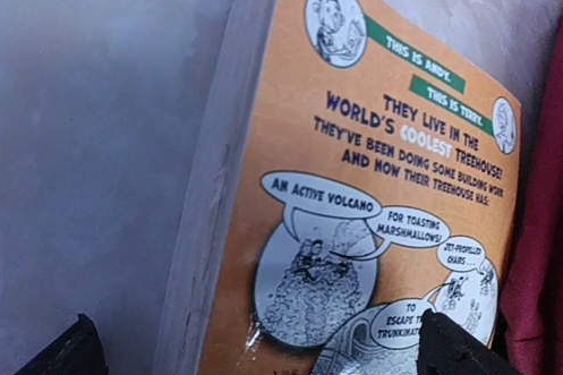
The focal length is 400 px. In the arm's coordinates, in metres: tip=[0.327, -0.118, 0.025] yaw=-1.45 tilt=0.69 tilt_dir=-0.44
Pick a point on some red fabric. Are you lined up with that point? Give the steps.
Red fabric: pixel (561, 288)
Where the gripper would land if lowered straight down: (260, 342)
Offset right in the image: about 0.130 m
Offset up in the image: about -0.010 m, ignoring height (the point only appears above the landing spot because of the viewpoint)
Image right, in the arm's axes = (cos(yaw), sin(yaw)) = (cos(-1.45), sin(-1.45)) = (0.121, -0.993)
Image up, in the arm's axes = (-sin(yaw), cos(yaw)) = (0.993, 0.121)
Move = offset right * image right + offset up * image up = 0.130 * (0.121, -0.993) + (-0.010) * (0.993, 0.121) = (0.006, -0.130) m
Goal = tip + move = (0.327, -0.118) + (0.006, -0.130) = (0.333, -0.248) m
Distance to move = sqrt(0.006^2 + (-0.130)^2) = 0.130 m
Lined up (within 0.02 m)? 0.130 >= 0.02, so no
